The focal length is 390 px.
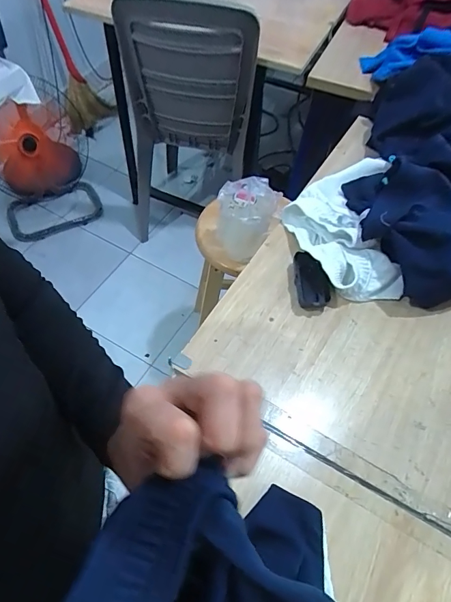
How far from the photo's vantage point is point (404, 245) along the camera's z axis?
674 millimetres

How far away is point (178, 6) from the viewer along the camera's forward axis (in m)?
1.161

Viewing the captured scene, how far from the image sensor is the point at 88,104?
96.78 inches

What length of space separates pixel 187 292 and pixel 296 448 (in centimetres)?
121.9

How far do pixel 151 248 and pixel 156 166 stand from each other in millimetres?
683

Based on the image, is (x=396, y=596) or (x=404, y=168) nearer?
(x=396, y=596)

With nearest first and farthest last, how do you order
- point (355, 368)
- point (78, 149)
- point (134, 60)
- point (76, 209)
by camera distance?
point (355, 368)
point (134, 60)
point (76, 209)
point (78, 149)

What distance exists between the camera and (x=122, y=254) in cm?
188.3

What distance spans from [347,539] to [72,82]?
267.5cm

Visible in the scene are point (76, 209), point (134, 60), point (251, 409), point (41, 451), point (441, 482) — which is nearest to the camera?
point (251, 409)

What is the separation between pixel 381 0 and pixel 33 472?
162.3 centimetres

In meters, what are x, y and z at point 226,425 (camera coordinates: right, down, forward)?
(0.000, 0.069, 0.207)

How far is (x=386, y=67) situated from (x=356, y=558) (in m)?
1.220

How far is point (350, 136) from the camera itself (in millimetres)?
1022

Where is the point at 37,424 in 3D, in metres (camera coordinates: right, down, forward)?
(-0.148, 0.098, 0.286)

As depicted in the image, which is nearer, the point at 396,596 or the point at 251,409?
the point at 251,409

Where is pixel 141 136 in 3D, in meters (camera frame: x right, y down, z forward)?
(-0.337, -0.629, 1.626)

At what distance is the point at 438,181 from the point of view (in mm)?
732

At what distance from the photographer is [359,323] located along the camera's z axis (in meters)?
0.664

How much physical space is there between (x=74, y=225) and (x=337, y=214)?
5.087 feet

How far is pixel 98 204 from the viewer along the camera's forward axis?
2016 millimetres

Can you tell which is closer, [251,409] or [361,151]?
[251,409]

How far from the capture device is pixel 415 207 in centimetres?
69.1
